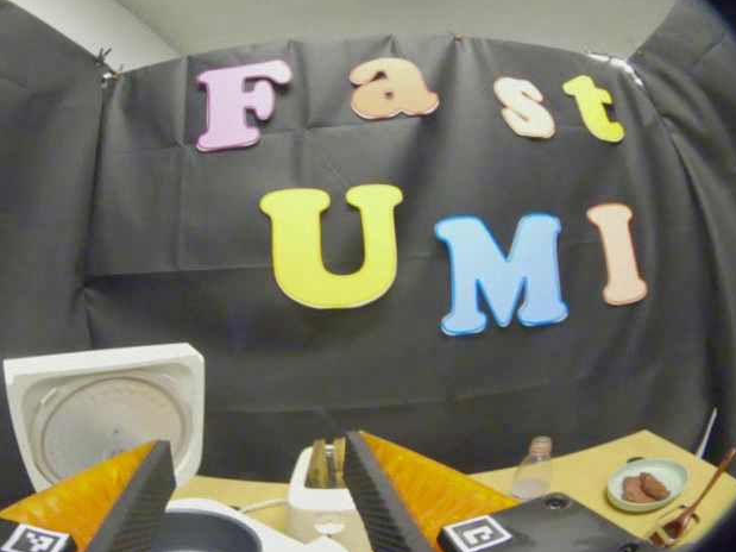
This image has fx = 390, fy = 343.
Say the depth of pixel (523, 257). (in mm) Leave out the unit.
Answer: 914
Is distance camera to pixel (101, 308) smaller than 2000 millimetres? (Y/N)
Answer: Y
Distance, pixel (76, 155) to pixel (403, 412)? (in mm) Leave out the unit.
Answer: 1263
Tell me the distance from the viewpoint to pixel (145, 161). (in mm) Leave out the unit.
Answer: 955
Where along the depth axis is pixel (87, 106), counting from the camera? (in mm) Leave out the unit.
Answer: 888
